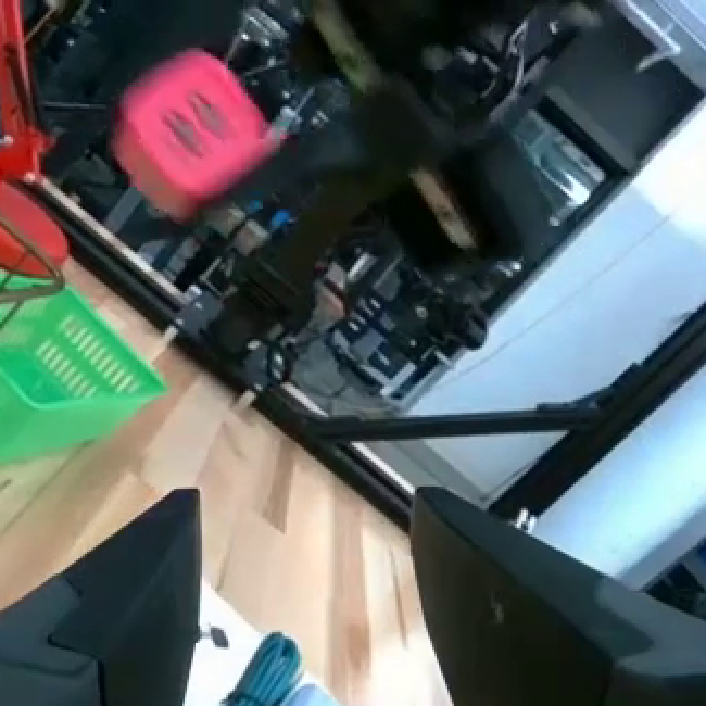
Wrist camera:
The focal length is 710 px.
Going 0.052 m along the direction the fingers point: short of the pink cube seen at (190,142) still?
yes
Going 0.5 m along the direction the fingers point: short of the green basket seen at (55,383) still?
no
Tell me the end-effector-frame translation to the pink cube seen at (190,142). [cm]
2.8 cm left / 5.5 cm up / 11.7 cm forward
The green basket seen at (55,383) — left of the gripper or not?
yes
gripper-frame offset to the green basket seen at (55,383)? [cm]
14.9 cm left / 10.4 cm down / 37.3 cm forward
